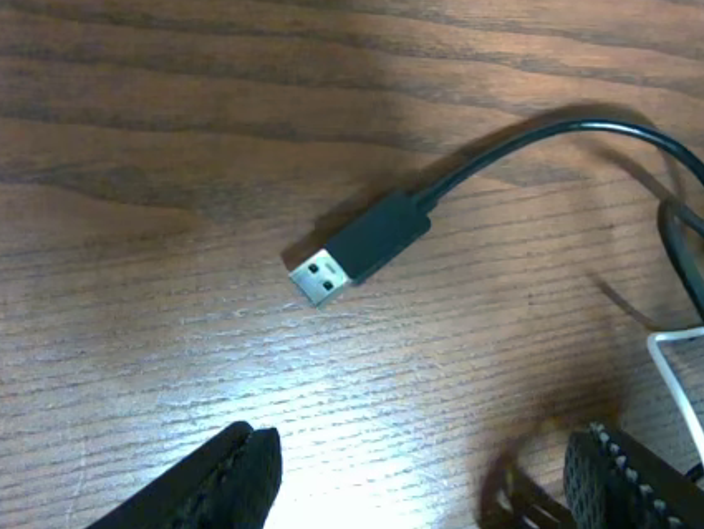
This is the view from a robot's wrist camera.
What distance separates pixel column 212, row 50 from the counter at column 90, row 131, in inches?
1.4
What distance separates pixel column 280, row 330 from pixel column 638, row 279, in inches?
4.8
What distance separates pixel column 226, row 171 from pixel column 363, row 160, in inches?
1.4
What distance separates pixel column 363, row 430 from pixel column 670, row 97, in inches?
6.0
Given pixel column 670, row 97 and pixel column 226, row 171, return the one farther from the camera.
pixel column 670, row 97
I want to know how far the counter at column 90, row 131 is from the camera. (Unit: inches)
5.4
Estimate the camera's range to pixel column 638, row 279. (Unit: inches)
6.9
